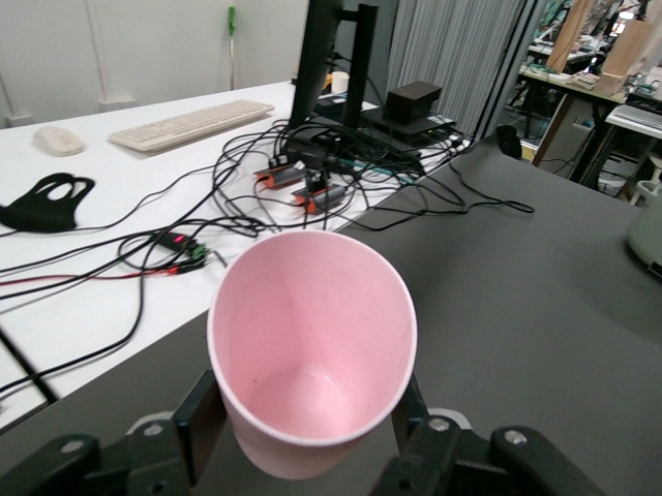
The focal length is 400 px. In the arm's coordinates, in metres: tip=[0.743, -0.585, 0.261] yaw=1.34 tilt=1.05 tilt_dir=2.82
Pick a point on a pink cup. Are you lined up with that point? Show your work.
Pink cup: pixel (311, 324)
Spot straight below the gripper: (304, 429)
Offset right in the picture ≈ -0.002 m
Offset up in the picture ≈ 0.028 m
Picture right, in the arm's axes = (cos(yaw), sin(yaw)) = (cos(1.34), sin(1.34)) = (0.229, 0.973)
Picture up, in the arm's axes = (-sin(yaw), cos(yaw)) = (-0.973, 0.229)
Move = offset right * picture right + offset up * picture up = -0.002 * (0.229, 0.973) + 0.028 * (-0.973, 0.229) = (-0.028, 0.004) m
Goal = tip + move = (0.743, -0.585) + (-0.028, 0.004) = (0.715, -0.581) m
Distance to move = sqrt((-0.028)^2 + 0.004^2) = 0.028 m
Lined up (within 0.02 m)? 0.028 >= 0.02, so no
